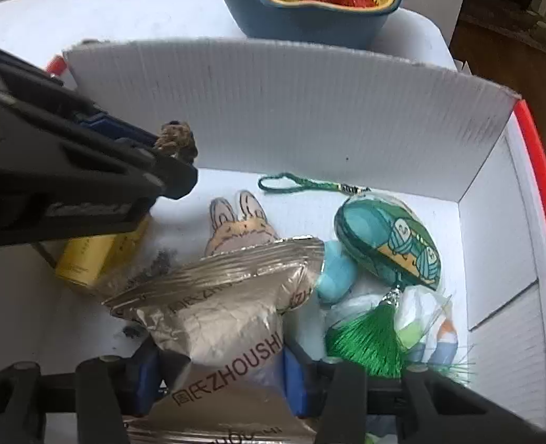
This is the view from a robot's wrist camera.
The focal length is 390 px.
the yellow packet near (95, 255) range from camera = 21.1 cm
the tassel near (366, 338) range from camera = 17.6 cm
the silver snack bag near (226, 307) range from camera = 12.5 cm
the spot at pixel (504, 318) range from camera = 18.1 cm
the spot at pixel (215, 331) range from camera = 11.8 cm
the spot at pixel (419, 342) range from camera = 16.7 cm
